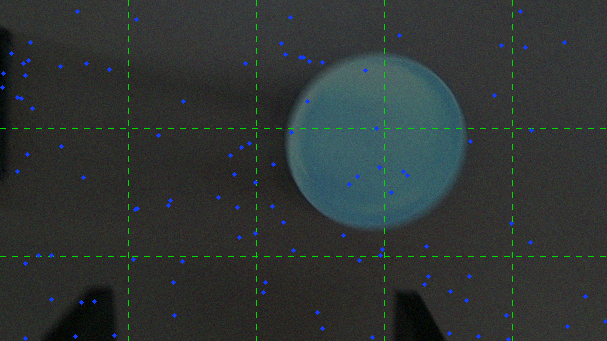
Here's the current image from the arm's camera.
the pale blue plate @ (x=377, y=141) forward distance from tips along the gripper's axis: 34.9 cm
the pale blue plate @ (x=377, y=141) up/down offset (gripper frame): 0.6 cm up
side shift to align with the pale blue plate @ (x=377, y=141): 10.6 cm to the right
